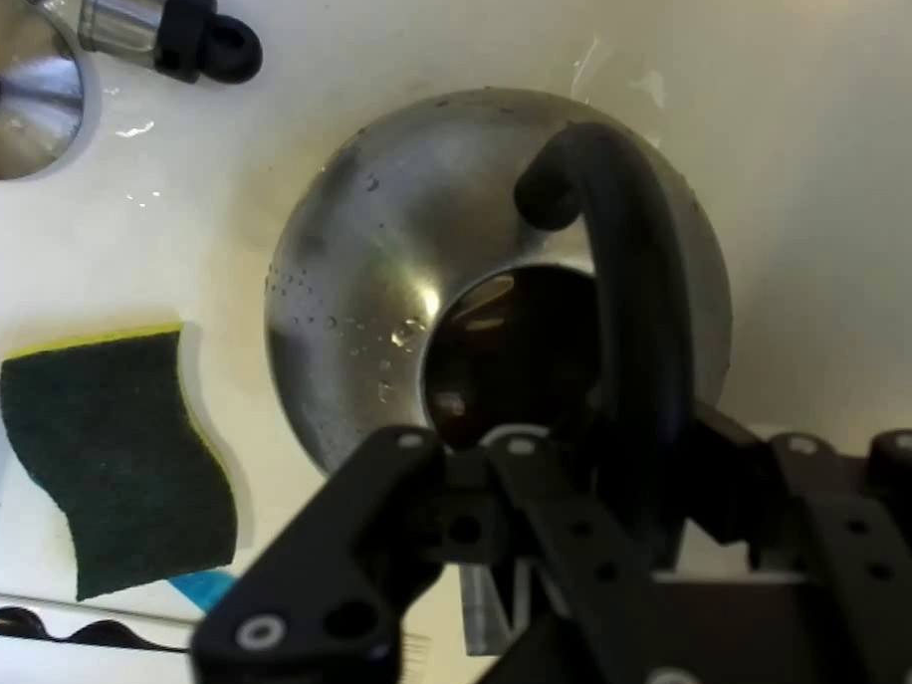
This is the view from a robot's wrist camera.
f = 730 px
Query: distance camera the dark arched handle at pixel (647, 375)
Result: In this image, the depth of the dark arched handle at pixel (647, 375) is roughly 134 millimeters.
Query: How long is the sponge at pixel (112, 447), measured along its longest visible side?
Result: In the real world, the longest dimension of the sponge at pixel (112, 447) is about 114 millimeters.
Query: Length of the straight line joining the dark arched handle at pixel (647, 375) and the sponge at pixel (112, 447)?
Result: Measured in 3D, the distance from the dark arched handle at pixel (647, 375) to the sponge at pixel (112, 447) is 270 millimeters.
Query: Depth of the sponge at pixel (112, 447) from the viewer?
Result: From the lens, the sponge at pixel (112, 447) is about 319 millimeters away.
